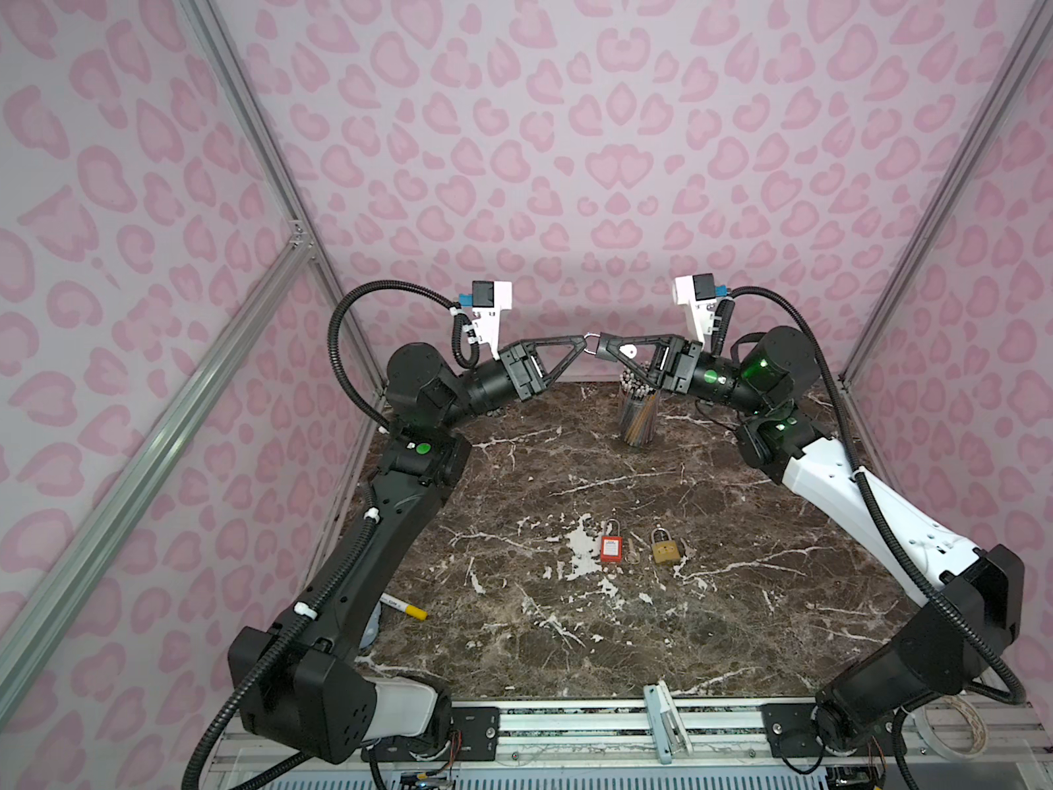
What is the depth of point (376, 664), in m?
0.820
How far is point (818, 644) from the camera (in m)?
0.833
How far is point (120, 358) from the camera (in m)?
0.601
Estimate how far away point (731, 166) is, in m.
0.888
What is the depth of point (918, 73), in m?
0.779
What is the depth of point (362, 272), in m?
1.031
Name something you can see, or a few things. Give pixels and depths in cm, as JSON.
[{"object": "brass padlock", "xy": [665, 550], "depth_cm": 92.9}, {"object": "red safety padlock", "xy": [612, 548], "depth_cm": 92.5}, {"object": "aluminium base rail", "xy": [597, 744], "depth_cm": 74.4}, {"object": "aluminium clamp bracket", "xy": [668, 734], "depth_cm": 72.7}]
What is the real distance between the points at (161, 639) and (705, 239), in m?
1.091
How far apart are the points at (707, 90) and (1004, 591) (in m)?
0.798
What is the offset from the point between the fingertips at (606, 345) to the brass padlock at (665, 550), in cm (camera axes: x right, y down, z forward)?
12.3, 33.5, 33.0
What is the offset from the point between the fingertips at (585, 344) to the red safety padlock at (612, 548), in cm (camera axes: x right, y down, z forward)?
4.9, 33.3, 32.1
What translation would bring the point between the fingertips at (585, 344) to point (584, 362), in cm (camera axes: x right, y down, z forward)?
-0.2, 2.1, 0.3
